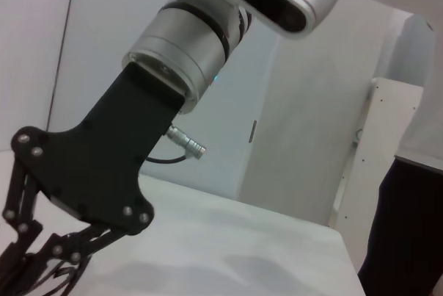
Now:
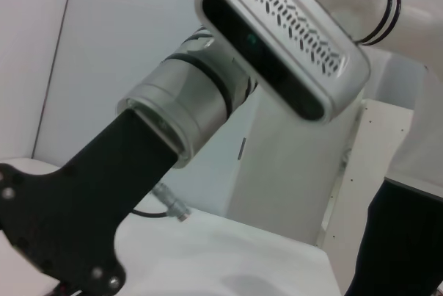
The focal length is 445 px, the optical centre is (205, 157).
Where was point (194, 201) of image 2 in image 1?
[206, 186]
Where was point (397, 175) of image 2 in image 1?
[407, 152]
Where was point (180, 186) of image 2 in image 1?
[190, 169]
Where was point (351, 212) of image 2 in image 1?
[363, 192]
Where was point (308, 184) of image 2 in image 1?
[319, 166]
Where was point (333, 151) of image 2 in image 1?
[343, 132]
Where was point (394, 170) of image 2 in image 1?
[404, 147]
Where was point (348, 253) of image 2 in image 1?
[360, 233]
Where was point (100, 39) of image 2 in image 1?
[106, 24]
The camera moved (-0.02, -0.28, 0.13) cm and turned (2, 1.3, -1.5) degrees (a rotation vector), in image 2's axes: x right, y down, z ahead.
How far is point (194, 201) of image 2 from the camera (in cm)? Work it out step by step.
In image 1: (206, 186)
Lens distortion: small
With the camera's turn undone = (206, 186) rotated by (-2, -1.3, 1.5) degrees = (195, 202)
Parallax in x = 195 - 194 = 1 px, too small to triangulate
Estimated depth ≈ 87.3 cm
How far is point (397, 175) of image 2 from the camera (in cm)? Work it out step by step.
In image 1: (407, 152)
Lens distortion: small
With the camera's turn undone = (407, 152) rotated by (-2, -1.3, 1.5) degrees = (395, 173)
Parallax in x = 395 - 397 = -2 px, too small to triangulate
Estimated depth ≈ 102.7 cm
